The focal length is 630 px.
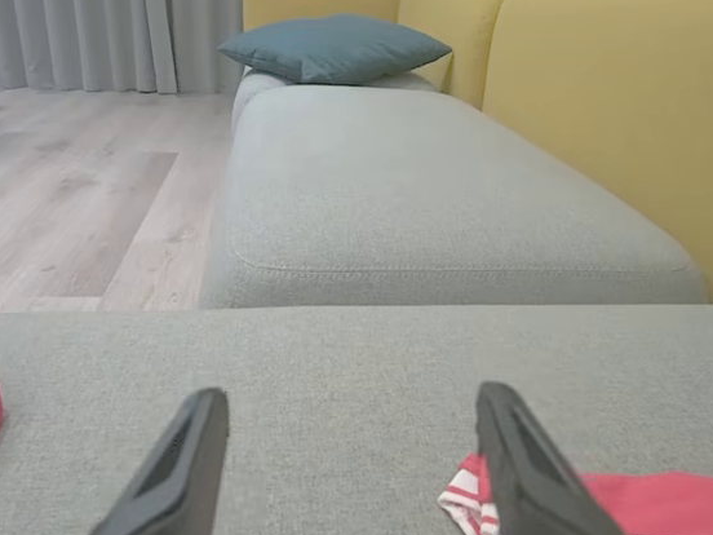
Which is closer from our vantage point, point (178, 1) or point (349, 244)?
point (349, 244)

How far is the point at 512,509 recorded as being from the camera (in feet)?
0.272

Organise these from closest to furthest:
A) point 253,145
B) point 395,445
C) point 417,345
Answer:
point 395,445 → point 417,345 → point 253,145

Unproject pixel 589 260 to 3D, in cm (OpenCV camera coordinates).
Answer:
(25.2, -0.7, 69.0)

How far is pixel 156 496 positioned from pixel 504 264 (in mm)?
622

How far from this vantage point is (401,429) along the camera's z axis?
32.3 cm

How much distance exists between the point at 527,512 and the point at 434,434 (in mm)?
249

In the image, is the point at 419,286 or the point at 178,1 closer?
the point at 419,286

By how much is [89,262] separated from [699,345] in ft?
4.354

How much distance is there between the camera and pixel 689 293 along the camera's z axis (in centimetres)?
71.3

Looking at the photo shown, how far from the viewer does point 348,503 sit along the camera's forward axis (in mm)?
273

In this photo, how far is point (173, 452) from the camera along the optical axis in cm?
8.8

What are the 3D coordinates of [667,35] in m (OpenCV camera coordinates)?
(0.424, -0.314, 0.904)

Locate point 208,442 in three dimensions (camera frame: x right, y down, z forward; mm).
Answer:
(-21, 25, 88)

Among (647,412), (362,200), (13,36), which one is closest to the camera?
(647,412)

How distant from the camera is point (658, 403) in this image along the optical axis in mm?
354

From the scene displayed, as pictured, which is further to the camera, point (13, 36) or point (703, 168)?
point (13, 36)

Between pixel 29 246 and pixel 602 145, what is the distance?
1.277 m

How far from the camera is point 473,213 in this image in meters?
0.740

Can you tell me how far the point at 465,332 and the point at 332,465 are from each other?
17.4cm

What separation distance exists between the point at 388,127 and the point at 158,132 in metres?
1.815

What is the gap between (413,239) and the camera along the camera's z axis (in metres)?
0.684

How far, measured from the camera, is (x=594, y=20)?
43.75 inches
